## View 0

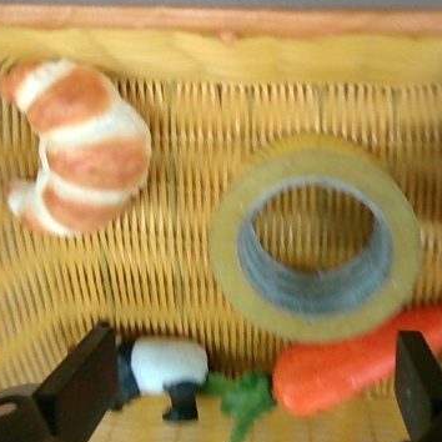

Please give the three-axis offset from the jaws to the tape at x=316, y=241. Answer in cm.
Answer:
right 2.9 cm; up 0.8 cm; forward 14.5 cm
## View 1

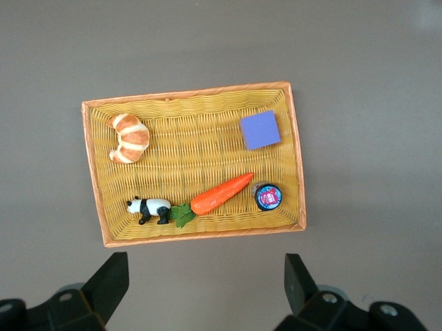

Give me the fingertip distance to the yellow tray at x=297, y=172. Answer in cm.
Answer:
37.1 cm
